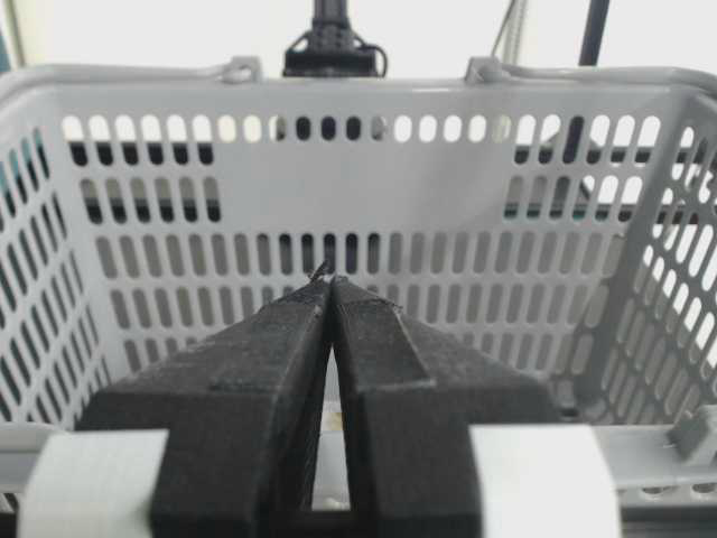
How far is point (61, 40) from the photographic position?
3.805 feet

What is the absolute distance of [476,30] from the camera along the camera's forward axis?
3.638 ft

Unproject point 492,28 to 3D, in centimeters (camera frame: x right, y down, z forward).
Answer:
(22.9, -36.6, 110.7)

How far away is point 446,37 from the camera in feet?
3.655

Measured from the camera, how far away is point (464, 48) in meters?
1.123

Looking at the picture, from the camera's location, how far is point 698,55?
1.171m

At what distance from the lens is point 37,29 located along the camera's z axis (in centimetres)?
114.9

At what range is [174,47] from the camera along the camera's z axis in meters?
1.156

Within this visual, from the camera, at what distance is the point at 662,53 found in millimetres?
1168

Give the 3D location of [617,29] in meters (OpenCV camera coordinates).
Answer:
(0.439, -0.378, 1.144)

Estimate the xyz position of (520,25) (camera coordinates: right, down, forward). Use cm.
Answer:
(26.9, -36.8, 109.5)

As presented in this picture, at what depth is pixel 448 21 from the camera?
1.101 metres
